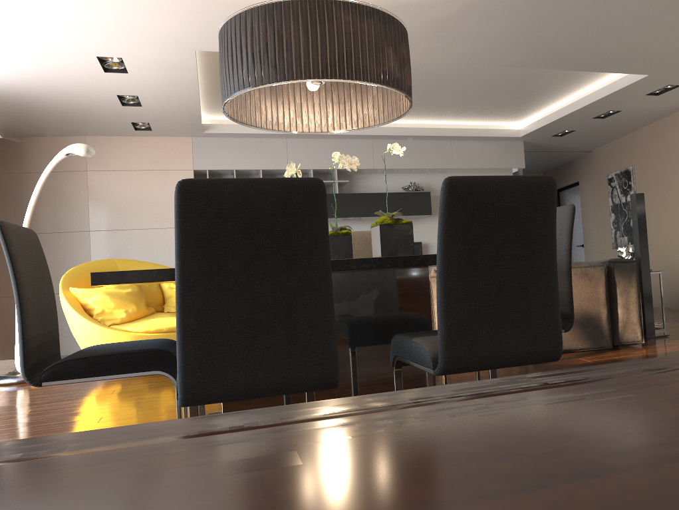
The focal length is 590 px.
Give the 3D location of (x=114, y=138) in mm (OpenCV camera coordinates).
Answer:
(-2613, -1361, 7177)

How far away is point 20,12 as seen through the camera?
3952 millimetres

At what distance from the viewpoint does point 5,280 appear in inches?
277

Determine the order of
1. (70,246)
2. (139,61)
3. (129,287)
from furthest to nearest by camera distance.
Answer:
(70,246), (129,287), (139,61)

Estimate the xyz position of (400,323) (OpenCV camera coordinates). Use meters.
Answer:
(0.26, 0.30, 2.50)

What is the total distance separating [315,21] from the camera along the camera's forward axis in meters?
2.13

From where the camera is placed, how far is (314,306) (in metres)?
1.57

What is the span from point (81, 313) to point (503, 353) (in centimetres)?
411

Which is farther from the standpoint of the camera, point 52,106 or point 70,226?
point 70,226

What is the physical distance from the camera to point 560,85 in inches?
250

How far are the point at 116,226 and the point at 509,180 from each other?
20.6 ft

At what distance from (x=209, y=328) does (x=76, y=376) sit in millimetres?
851

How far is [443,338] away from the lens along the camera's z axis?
5.41ft

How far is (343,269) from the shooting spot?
1.99 meters

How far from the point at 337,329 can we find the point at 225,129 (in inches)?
208

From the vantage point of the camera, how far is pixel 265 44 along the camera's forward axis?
2.17 meters

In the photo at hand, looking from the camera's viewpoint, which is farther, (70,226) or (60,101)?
(70,226)

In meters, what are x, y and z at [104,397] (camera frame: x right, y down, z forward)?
(-1.53, 0.94, 4.06)

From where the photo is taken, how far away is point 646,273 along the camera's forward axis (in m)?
4.89

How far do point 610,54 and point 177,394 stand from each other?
4.86 metres

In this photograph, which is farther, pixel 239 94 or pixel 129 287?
pixel 129 287

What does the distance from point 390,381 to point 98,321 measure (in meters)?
3.35

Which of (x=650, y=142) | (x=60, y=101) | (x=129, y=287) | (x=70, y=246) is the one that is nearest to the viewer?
(x=129, y=287)
